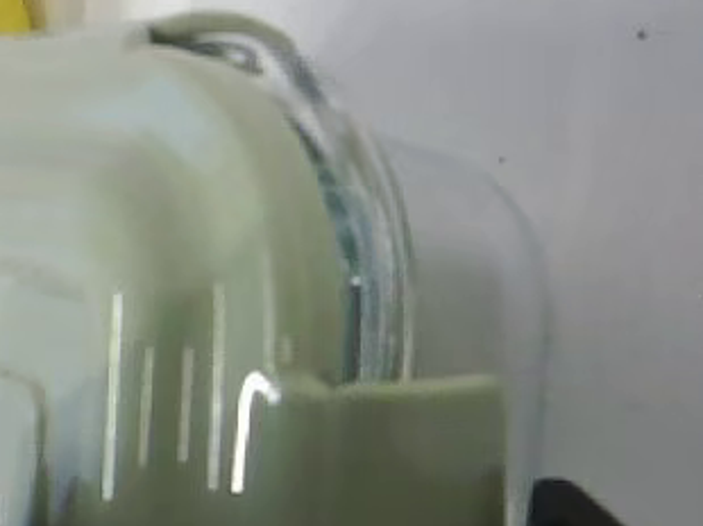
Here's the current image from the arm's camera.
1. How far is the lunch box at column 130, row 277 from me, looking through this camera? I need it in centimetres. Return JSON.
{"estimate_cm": 10.5}
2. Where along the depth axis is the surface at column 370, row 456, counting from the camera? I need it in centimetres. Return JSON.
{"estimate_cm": 9.8}
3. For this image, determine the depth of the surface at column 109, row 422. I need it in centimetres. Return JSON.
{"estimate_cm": 10.6}
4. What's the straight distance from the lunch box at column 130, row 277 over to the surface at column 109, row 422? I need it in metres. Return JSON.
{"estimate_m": 0.014}
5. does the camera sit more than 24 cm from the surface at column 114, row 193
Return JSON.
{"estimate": false}
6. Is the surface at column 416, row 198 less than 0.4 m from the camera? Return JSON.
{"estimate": true}
